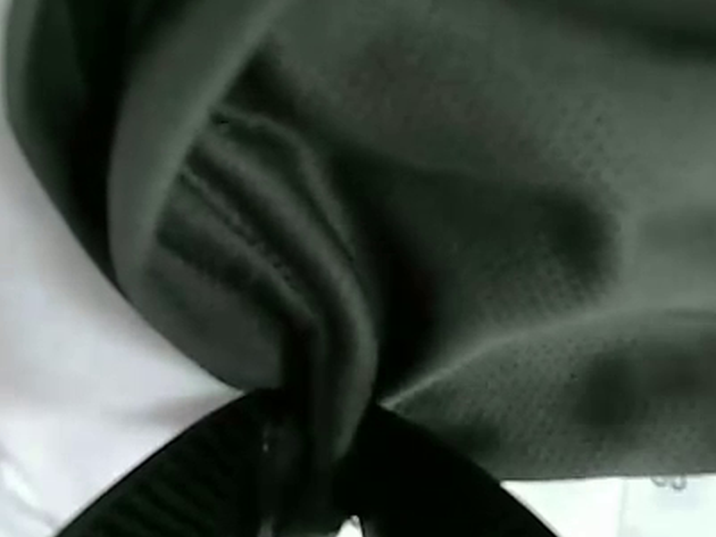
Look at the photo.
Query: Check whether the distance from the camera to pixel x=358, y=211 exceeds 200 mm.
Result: nope
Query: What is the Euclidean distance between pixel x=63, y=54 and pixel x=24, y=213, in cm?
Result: Around 2.4 cm, point to point.
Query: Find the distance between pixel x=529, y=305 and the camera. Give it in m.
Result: That's 0.116 m.
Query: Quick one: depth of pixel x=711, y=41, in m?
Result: It's about 0.110 m away.
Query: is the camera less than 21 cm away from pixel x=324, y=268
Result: yep
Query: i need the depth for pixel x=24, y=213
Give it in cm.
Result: It's 10.9 cm away.
